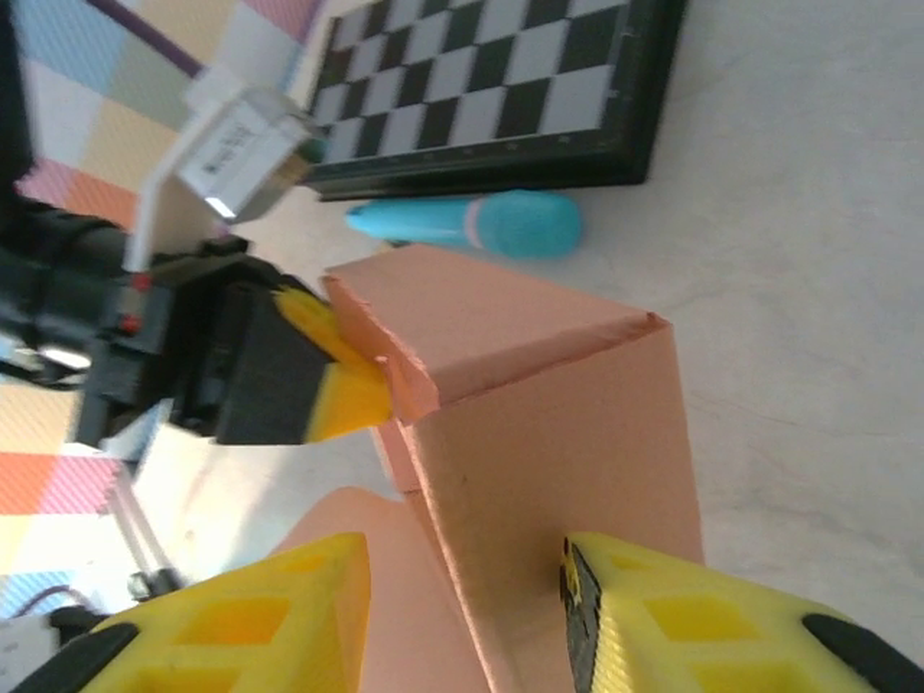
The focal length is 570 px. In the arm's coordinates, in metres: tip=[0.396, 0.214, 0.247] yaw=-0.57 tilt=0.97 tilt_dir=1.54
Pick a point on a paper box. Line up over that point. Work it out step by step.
Paper box: pixel (556, 449)
Going straight down, the gripper lands at: (471, 562)
Offset right in the image: about 0.014 m
Offset up in the image: about 0.019 m
Image right, in the arm's axes = (cos(yaw), sin(yaw)) = (cos(-0.57), sin(-0.57)) = (0.842, -0.540)
Image up, in the arm's axes = (-sin(yaw), cos(yaw)) = (0.540, 0.842)
Move = offset right * image right + offset up * image up = 0.014 * (0.842, -0.540) + 0.019 * (0.540, 0.842) = (0.022, 0.008) m
New position = tip + move = (0.396, 0.214) + (0.022, 0.008) = (0.418, 0.222) m
Length of the move = sqrt(0.022^2 + 0.008^2) = 0.023 m
Lined up before the move (within 0.02 m)? 0.023 >= 0.02, so no
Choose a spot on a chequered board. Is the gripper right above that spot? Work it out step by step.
Chequered board: pixel (491, 87)
Going straight down, the gripper lands at: (471, 562)
Offset right in the image: about -0.112 m, after correcting for the viewing angle (in raw pixels, the point is right of the landing spot)
Offset up in the image: about 0.305 m
Image right, in the arm's axes = (cos(yaw), sin(yaw)) = (cos(-0.57), sin(-0.57)) = (0.842, -0.540)
Image up, in the arm's axes = (-sin(yaw), cos(yaw)) = (0.540, 0.842)
Move = offset right * image right + offset up * image up = -0.112 * (0.842, -0.540) + 0.305 * (0.540, 0.842) = (0.070, 0.317) m
New position = tip + move = (0.396, 0.214) + (0.070, 0.317) = (0.466, 0.531) m
Length of the move = sqrt(0.070^2 + 0.317^2) = 0.325 m
Lined up (within 0.02 m)? 0.325 >= 0.02, so no
